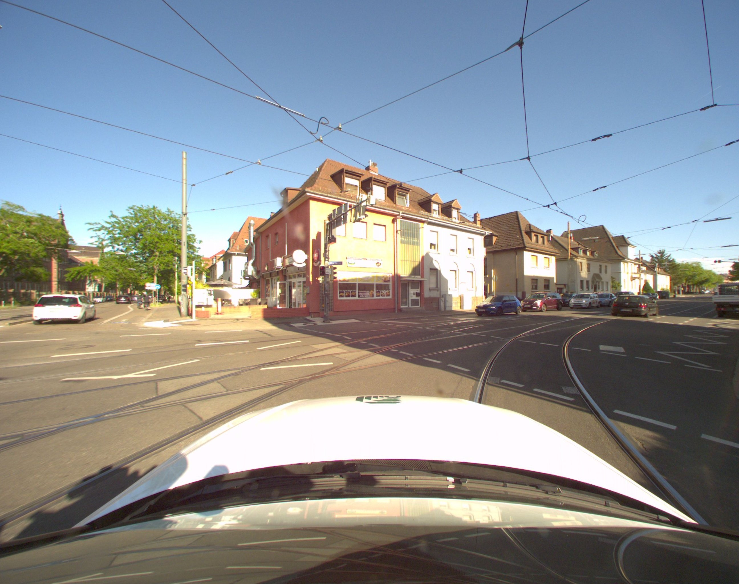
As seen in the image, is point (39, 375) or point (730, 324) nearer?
point (39, 375)

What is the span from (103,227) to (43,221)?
7.96 m

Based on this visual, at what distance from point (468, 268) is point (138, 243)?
4716 cm

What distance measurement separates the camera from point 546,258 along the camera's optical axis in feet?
120

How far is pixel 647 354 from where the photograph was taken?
673 centimetres

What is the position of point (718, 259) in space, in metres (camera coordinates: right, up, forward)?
(50.75, 4.45, 40.88)

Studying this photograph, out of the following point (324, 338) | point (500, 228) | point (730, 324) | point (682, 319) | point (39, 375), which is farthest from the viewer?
point (500, 228)

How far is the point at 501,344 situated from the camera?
7996mm

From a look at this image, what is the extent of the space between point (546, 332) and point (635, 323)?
6.63 meters

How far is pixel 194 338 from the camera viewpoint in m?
10.3

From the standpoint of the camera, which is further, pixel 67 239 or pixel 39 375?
pixel 67 239

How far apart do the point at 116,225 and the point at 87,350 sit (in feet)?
151

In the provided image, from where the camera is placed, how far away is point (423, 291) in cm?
2274

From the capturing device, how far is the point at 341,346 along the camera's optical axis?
313 inches

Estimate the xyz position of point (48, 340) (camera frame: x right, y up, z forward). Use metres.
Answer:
(-12.12, -1.82, 10.26)

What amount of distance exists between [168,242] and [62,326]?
103 feet

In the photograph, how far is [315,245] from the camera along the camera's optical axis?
1714 cm

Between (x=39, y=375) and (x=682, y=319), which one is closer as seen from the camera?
(x=39, y=375)

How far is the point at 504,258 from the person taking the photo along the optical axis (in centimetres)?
3507

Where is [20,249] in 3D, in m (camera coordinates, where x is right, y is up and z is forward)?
(-41.77, 4.81, 32.57)

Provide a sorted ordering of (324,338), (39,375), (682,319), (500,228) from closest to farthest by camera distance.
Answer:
(39,375)
(324,338)
(682,319)
(500,228)

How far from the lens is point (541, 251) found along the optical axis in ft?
116

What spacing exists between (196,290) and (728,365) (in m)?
22.6
